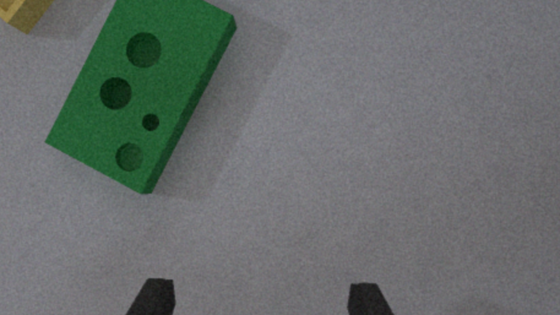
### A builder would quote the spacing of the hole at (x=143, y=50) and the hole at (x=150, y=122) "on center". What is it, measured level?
3.4cm

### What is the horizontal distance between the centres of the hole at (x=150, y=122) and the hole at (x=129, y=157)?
1.9cm

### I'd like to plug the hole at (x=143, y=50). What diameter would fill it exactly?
1.7cm

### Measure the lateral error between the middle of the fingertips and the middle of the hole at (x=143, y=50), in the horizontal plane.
11.5cm

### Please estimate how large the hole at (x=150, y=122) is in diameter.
0.8cm

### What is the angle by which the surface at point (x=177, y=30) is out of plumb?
90°

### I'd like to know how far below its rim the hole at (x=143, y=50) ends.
0.8cm

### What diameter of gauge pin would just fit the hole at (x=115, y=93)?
1.6cm

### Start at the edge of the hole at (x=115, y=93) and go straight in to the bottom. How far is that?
1.2cm

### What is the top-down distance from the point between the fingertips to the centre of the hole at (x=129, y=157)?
8.2cm

